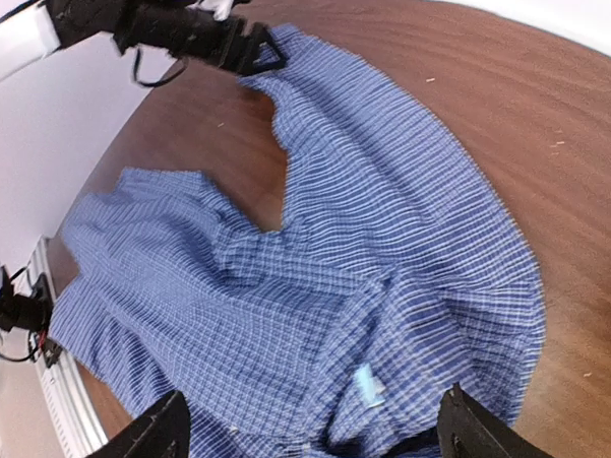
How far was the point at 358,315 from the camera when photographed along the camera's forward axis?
0.221m

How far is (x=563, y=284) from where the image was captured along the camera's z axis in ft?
0.658

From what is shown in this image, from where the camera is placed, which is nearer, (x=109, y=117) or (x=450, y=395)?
(x=450, y=395)

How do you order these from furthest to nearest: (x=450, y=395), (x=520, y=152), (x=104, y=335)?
(x=104, y=335) > (x=520, y=152) > (x=450, y=395)

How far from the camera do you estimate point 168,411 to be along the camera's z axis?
81 millimetres

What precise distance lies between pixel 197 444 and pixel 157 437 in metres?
0.223

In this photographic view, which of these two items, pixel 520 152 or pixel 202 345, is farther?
pixel 202 345

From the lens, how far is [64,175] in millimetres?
577

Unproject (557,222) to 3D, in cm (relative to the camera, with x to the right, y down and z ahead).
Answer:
(19.4, -0.5, 21.7)

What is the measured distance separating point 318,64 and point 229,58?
10.7 cm

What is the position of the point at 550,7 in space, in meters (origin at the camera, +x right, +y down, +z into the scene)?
(0.275, -0.250, 0.263)

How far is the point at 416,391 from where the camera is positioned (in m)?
0.170

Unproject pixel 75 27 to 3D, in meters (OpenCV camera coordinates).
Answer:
(-0.221, -0.193, 0.240)

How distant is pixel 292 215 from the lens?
0.319 m

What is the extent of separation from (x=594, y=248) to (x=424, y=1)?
35.4 cm

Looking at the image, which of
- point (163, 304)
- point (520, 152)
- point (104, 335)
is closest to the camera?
point (520, 152)

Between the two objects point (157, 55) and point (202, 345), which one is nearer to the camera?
point (202, 345)

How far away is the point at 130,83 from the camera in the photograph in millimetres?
586

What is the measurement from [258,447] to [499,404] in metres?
0.186

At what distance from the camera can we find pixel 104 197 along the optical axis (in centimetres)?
45.0

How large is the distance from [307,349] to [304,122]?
8.35 inches

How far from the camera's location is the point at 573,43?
0.251m

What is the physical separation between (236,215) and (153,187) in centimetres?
16.8
